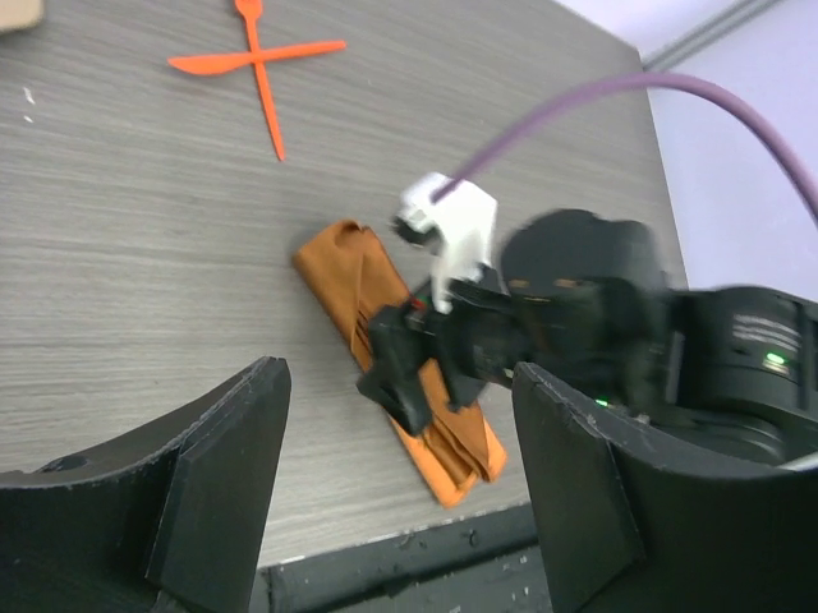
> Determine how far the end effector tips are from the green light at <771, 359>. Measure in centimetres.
approximately 18.0 cm
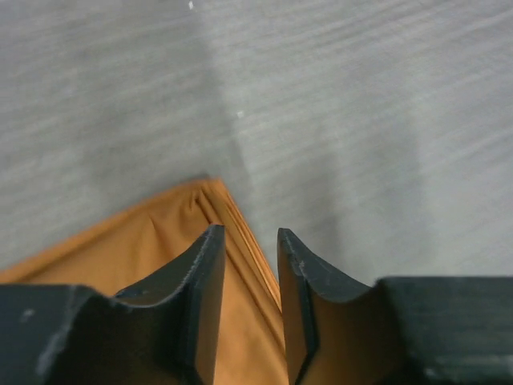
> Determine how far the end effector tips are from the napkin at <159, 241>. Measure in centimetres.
approximately 7.2 cm
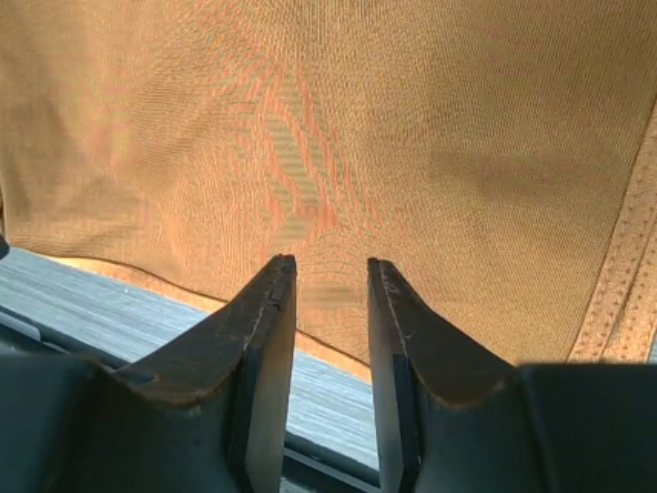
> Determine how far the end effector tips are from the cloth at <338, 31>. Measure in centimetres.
approximately 6.4 cm
